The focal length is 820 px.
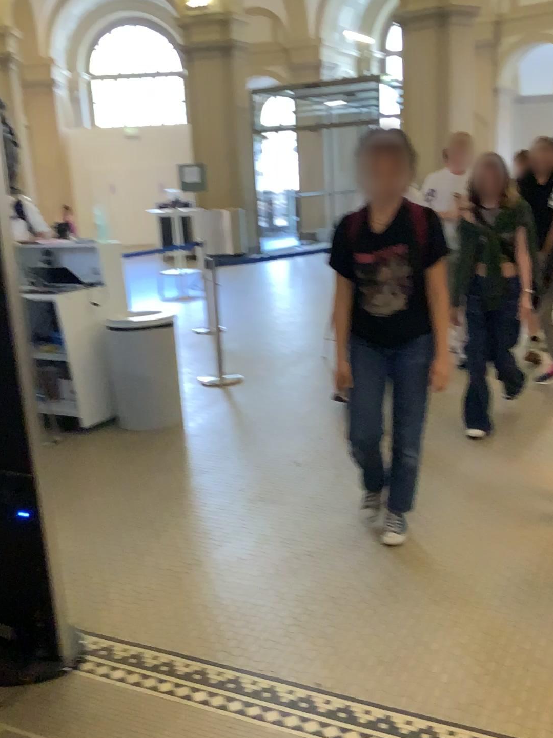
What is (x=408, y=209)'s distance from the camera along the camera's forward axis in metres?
3.17

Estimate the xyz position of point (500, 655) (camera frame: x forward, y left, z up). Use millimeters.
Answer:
(2571, -719, -917)

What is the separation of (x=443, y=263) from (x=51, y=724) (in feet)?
7.80

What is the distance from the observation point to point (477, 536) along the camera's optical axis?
3437mm

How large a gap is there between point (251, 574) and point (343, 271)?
1.26m

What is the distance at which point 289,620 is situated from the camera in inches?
113

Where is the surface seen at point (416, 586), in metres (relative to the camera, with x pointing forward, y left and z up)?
(3.05, -0.53, -0.82)

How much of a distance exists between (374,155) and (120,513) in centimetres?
202

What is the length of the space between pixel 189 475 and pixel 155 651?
1688mm

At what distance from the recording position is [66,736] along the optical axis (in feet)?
7.58

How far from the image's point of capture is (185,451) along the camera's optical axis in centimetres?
470

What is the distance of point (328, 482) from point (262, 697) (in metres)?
1.80

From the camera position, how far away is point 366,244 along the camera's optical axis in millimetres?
3188

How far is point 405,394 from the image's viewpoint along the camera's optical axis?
3.33 m

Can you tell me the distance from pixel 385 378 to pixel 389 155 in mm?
878

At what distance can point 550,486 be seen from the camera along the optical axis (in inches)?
156

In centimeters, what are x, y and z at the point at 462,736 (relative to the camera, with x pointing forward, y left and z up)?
(221, -51, -102)

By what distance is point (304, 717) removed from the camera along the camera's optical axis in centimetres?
234
